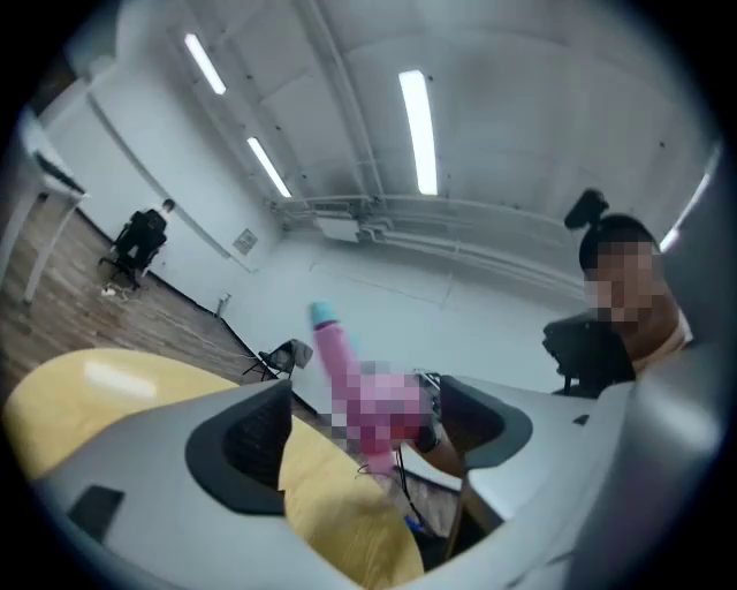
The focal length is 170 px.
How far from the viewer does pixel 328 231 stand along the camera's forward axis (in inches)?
182.16

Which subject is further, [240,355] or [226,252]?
[226,252]

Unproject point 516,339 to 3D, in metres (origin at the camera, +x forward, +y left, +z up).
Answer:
(2.542, -2.687, -0.811)

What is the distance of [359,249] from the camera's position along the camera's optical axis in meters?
4.69

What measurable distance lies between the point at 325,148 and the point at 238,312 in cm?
521.4

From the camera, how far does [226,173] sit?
3742 mm

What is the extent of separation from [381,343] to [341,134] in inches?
164.50

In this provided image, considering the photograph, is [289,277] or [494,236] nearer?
[494,236]

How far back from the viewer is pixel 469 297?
3.21 m

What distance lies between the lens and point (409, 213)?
3.75 meters

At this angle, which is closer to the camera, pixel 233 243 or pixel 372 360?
pixel 372 360

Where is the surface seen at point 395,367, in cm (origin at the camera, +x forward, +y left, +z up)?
(294.4, -49.0, -129.0)

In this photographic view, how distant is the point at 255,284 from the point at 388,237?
14.931 feet

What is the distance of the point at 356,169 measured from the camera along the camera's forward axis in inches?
130.51

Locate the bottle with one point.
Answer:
[344, 370]

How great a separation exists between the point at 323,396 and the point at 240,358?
78.61 inches

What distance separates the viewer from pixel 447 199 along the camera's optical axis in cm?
260.6

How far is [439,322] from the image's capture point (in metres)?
3.15
